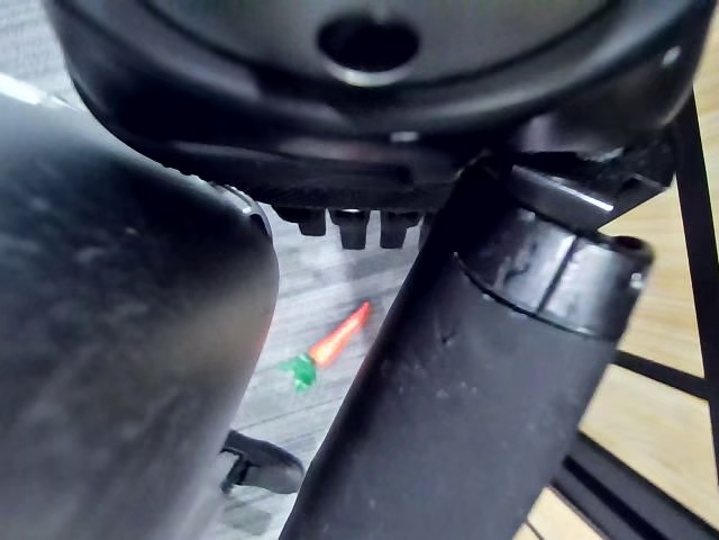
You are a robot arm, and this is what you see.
Distance from camera: which is greater, point (376, 113) or point (89, 516)?
point (89, 516)
Point (228, 321) — depth, in inches? Leave out the unit.
3.8
Depth to point (460, 174), please. I need it in inches. Leave out the unit.
2.2
